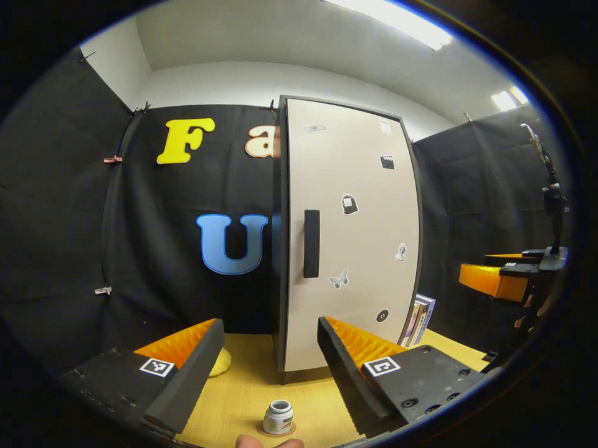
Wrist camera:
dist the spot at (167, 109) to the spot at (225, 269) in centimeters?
106.8 centimetres

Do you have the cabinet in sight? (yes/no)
yes

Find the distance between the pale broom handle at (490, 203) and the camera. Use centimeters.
not in the image

